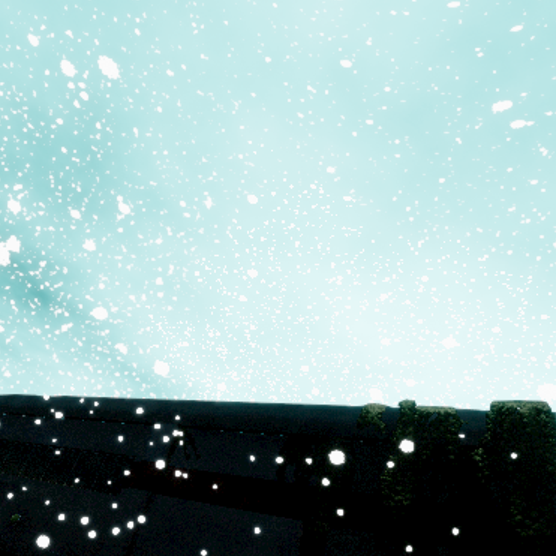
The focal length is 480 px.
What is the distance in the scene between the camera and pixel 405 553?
34.6ft

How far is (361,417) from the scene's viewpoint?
1328 cm

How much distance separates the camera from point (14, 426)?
1999 centimetres

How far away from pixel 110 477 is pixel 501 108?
642 inches

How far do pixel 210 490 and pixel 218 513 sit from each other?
2.68ft

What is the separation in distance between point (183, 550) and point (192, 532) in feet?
1.81

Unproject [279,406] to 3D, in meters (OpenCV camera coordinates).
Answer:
(0.01, 4.19, 14.72)

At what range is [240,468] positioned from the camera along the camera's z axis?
1387 centimetres

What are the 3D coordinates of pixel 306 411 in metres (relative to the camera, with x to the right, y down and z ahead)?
(0.82, 4.16, 14.21)

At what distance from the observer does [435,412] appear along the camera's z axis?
1263cm

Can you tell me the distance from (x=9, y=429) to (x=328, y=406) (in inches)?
604

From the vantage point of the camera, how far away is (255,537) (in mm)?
12108

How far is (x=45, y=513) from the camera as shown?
15.6 meters

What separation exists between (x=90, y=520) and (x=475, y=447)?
40.0ft

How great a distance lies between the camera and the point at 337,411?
13.8m

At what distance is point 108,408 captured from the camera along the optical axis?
1792cm

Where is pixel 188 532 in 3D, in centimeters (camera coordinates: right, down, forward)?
(-266, 761, 1294)
